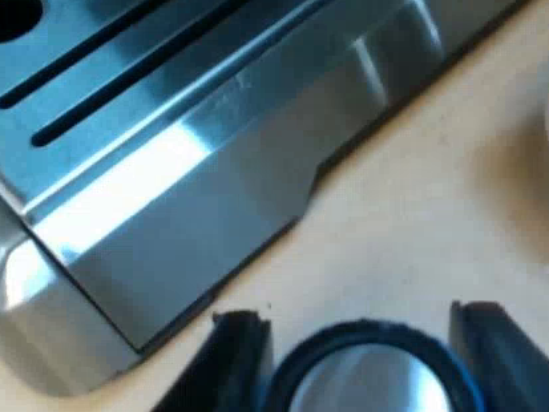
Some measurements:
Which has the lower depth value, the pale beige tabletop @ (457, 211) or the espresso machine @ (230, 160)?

the espresso machine

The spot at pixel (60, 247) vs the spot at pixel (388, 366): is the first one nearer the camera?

no

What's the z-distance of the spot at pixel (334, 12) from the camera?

20.1 centimetres

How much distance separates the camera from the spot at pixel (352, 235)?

23.0 centimetres

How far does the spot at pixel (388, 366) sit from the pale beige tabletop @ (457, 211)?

14.5 centimetres

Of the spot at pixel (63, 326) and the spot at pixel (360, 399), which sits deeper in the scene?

the spot at pixel (63, 326)

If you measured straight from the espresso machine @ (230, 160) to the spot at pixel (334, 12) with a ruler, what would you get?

4.6 centimetres

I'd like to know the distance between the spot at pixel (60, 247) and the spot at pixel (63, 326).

1.9 centimetres

